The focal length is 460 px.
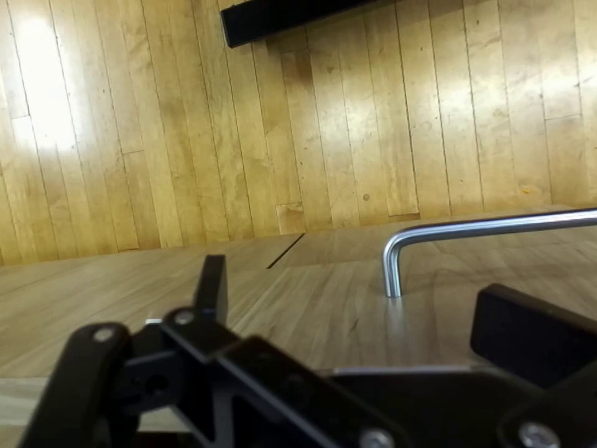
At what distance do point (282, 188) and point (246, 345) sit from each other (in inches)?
33.46

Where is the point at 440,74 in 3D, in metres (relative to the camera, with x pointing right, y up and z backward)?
(0.259, 0.274, -0.863)

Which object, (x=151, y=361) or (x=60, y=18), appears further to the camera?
(x=60, y=18)

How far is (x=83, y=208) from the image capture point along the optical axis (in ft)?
3.408

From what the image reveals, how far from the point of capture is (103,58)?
993 millimetres

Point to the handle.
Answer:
(514,226)

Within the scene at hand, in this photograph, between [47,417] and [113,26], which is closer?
[47,417]

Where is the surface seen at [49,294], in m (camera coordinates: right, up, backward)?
(-0.366, -0.104, -0.645)

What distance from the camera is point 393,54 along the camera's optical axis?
0.874m

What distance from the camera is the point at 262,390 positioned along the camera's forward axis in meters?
0.084

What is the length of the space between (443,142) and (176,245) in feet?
1.935

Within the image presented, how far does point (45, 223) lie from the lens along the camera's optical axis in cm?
106.4

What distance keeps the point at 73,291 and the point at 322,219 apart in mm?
487

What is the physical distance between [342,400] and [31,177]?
1189 millimetres

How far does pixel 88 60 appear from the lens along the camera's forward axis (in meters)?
1.001

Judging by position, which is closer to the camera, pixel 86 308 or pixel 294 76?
pixel 86 308

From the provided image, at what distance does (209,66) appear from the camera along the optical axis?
0.946m

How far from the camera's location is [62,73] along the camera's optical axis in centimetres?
101.8
